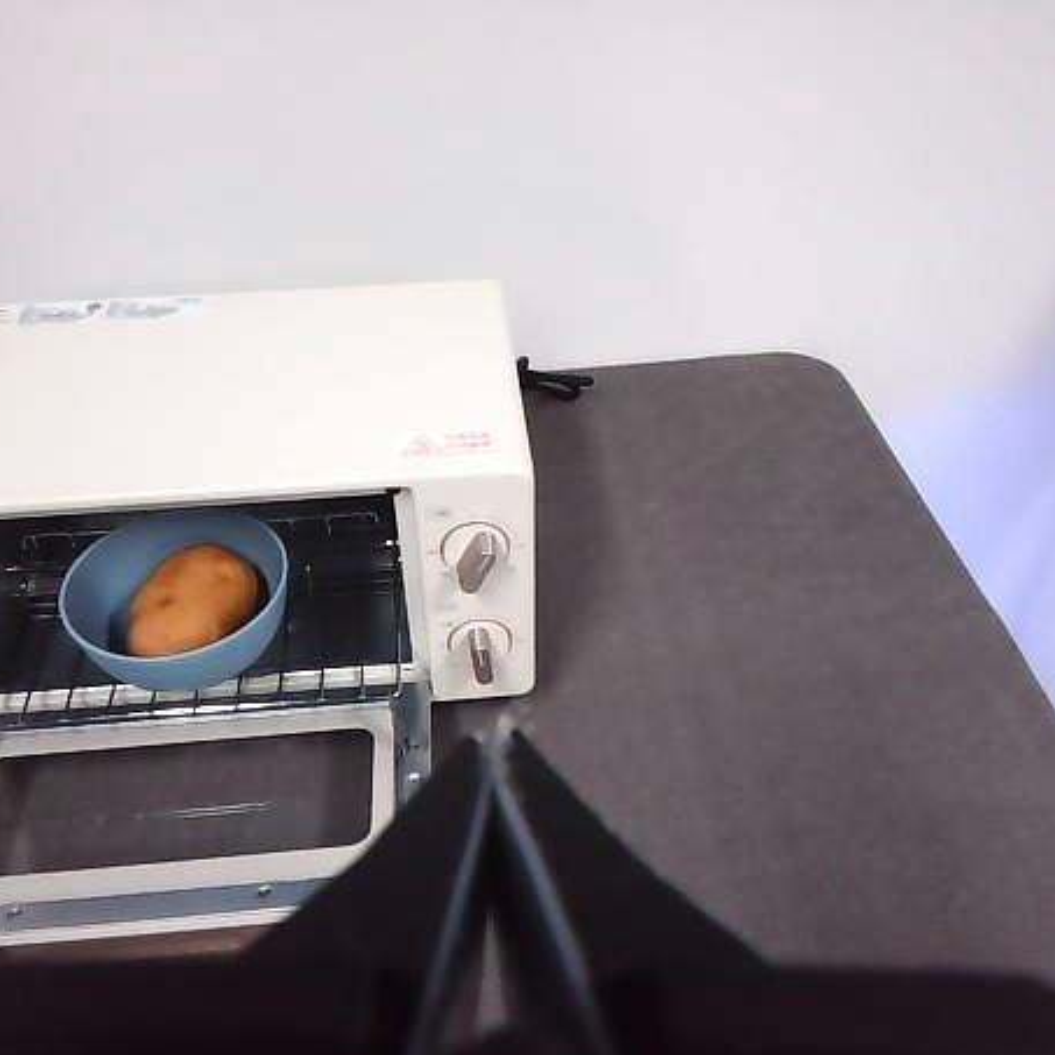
Query: In this image, is the potato narrower than 3 cm? Answer in JSON.
Result: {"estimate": false}
Query: how far away is the potato from the camera in this shot
Answer in centimeters. Answer in JSON.
Result: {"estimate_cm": 55.7}
